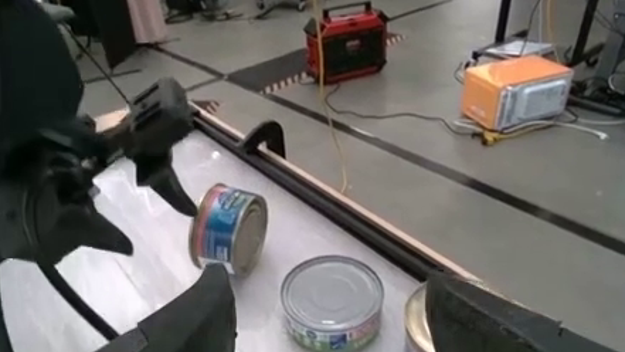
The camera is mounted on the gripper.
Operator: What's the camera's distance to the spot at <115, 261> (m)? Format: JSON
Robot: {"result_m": 0.49}
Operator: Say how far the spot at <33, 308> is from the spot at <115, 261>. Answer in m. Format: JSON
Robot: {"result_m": 0.09}
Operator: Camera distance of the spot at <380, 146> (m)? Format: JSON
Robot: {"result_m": 2.36}
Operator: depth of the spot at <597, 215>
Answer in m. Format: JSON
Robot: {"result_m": 1.83}
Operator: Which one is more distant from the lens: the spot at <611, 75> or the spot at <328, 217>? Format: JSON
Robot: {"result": "spot at <611, 75>"}
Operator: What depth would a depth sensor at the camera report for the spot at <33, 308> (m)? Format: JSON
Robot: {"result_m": 0.44}
